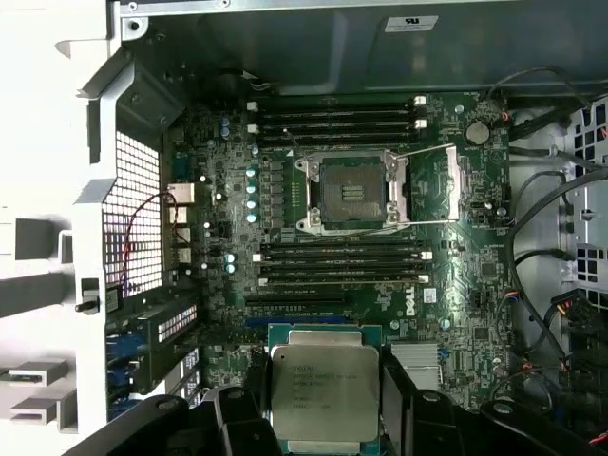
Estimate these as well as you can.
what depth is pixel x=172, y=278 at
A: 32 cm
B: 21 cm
A
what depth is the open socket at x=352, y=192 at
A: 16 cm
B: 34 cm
B
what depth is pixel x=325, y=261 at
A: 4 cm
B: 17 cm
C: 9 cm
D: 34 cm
D
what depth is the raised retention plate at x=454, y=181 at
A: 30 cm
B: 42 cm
A
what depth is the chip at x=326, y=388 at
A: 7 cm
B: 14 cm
B
